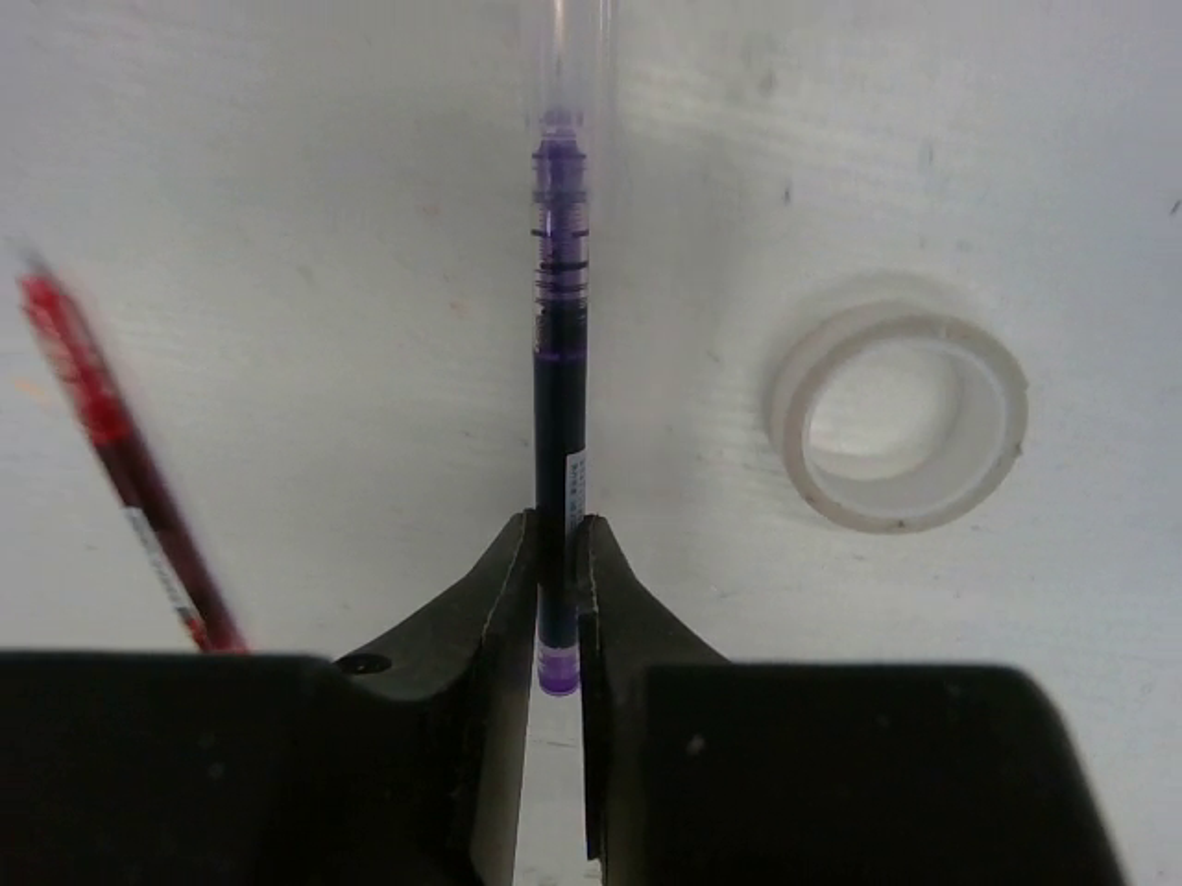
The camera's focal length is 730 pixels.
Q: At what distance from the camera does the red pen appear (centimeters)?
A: 17
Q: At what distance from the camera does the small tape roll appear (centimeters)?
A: 17
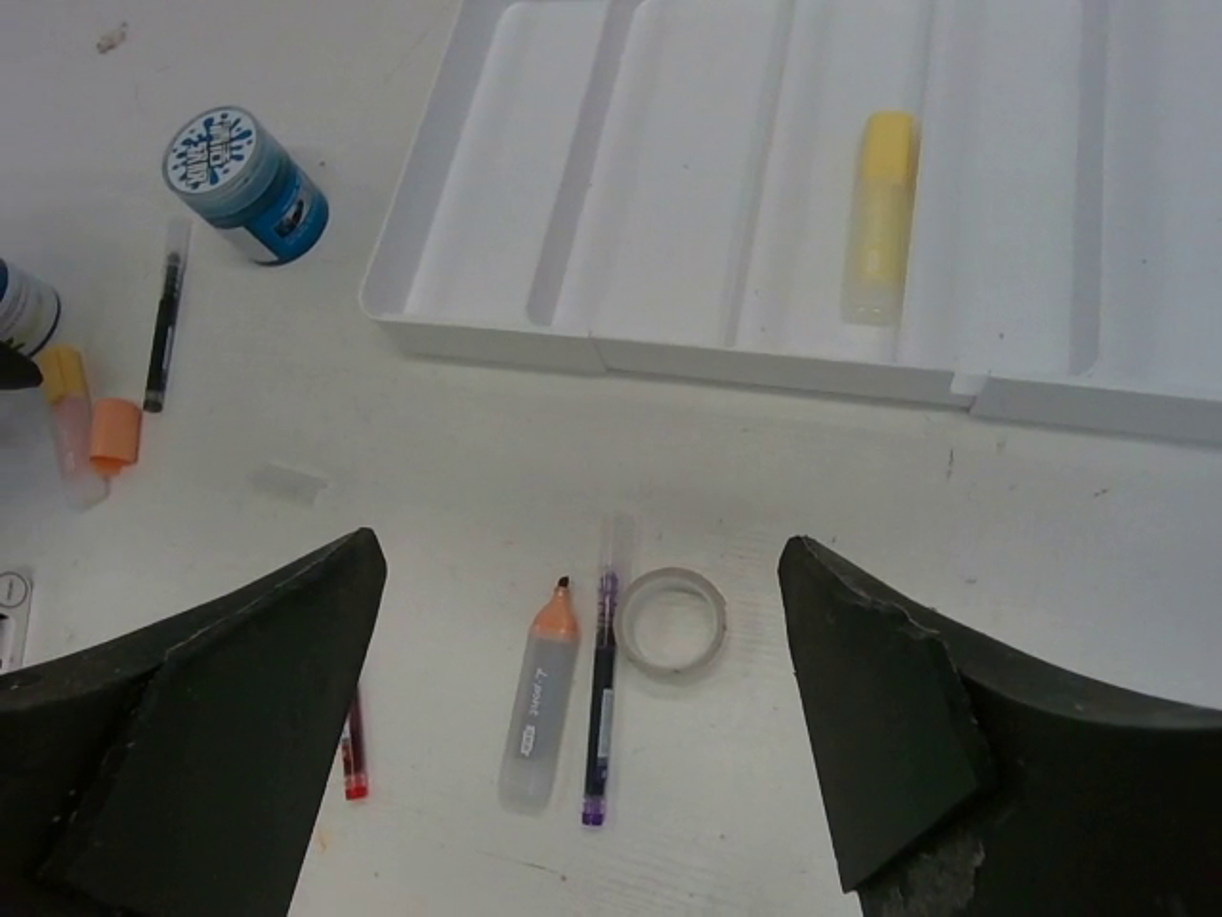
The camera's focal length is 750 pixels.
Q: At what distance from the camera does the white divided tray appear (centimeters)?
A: 43
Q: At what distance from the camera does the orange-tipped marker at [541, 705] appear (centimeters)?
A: 34
